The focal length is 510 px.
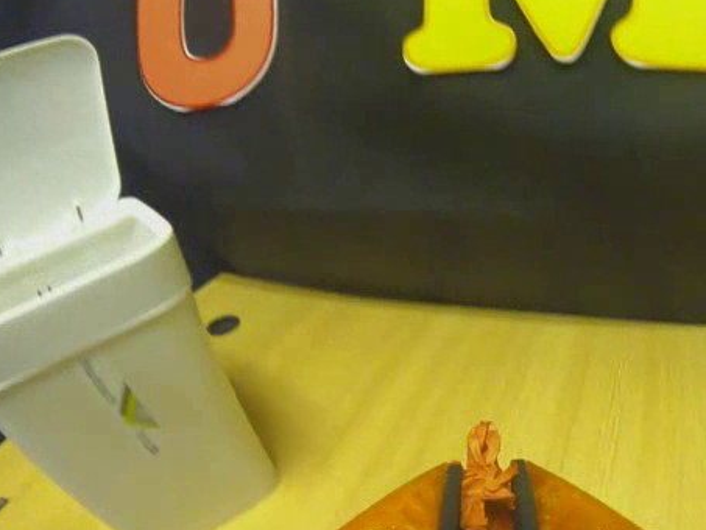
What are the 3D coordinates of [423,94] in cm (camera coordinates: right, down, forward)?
(6.4, -19.6, 47.5)

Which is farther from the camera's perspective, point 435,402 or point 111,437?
point 435,402

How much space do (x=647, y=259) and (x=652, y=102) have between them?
204 millimetres

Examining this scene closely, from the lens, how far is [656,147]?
390 millimetres

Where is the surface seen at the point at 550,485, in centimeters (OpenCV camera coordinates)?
(5.1, 7.1, 11.9)

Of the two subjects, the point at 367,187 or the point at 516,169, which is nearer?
the point at 516,169

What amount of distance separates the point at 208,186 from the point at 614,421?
0.614 metres

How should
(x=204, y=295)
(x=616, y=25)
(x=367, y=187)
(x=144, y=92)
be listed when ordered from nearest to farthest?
(x=616, y=25) → (x=367, y=187) → (x=144, y=92) → (x=204, y=295)

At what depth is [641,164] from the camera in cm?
40.8

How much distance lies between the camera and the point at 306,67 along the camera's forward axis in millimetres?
517

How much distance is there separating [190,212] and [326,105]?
0.324 metres

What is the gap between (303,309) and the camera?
0.730 metres

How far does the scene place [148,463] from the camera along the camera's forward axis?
0.342 metres

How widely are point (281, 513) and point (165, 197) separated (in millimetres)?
549

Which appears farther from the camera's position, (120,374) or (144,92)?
(144,92)

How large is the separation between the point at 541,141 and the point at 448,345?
29.6 cm

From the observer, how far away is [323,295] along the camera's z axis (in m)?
0.747

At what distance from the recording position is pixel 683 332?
503 mm

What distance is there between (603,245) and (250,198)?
45.3 centimetres

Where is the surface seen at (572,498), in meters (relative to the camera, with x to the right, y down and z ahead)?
(0.054, 0.071, 0.109)

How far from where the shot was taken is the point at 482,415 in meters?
0.471

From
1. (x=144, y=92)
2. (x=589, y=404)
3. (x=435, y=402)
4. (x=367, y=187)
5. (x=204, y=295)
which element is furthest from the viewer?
(x=204, y=295)

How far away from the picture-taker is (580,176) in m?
0.448
